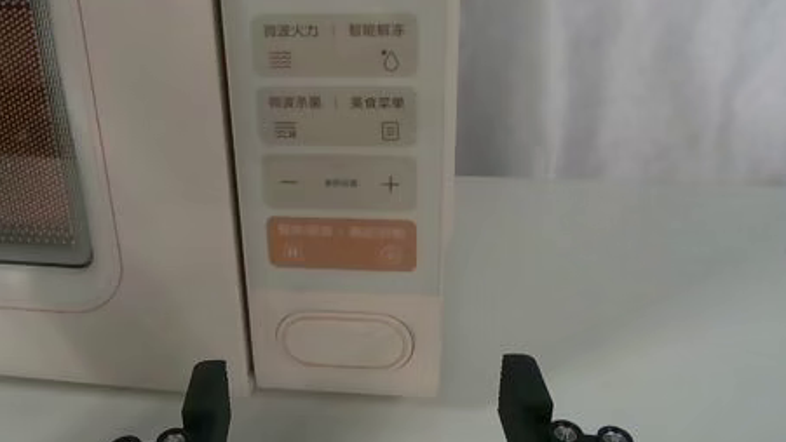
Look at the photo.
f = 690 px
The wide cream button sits 29.0 cm from the camera.
